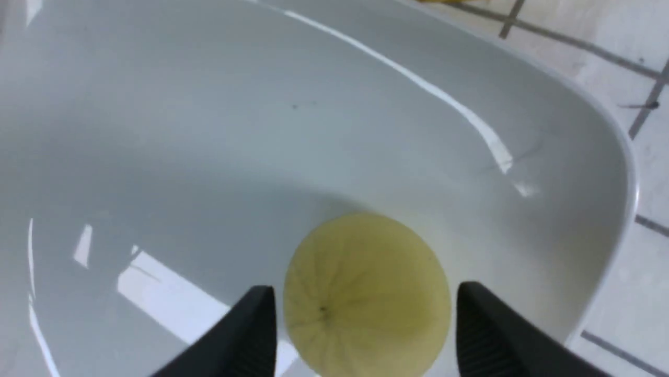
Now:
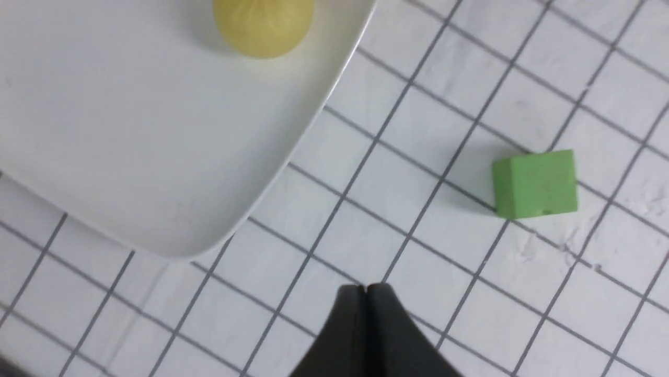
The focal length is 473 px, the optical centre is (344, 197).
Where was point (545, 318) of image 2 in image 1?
out of view
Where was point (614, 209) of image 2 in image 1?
out of view
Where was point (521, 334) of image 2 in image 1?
out of view
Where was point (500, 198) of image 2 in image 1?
out of view
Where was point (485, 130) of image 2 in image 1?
out of view
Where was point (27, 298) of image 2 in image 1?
out of view
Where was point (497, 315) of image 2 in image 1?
out of view
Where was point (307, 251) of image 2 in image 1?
out of view
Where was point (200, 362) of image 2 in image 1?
out of view
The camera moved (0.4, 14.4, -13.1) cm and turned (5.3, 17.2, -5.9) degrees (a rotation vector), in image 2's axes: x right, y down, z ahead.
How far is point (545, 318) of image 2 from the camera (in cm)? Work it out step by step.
Match in image 1: out of view, so can't triangulate
Depth by eye ≈ 29.7 cm
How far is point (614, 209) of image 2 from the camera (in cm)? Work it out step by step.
Match in image 1: out of view, so can't triangulate
Depth by eye ≈ 29.9 cm
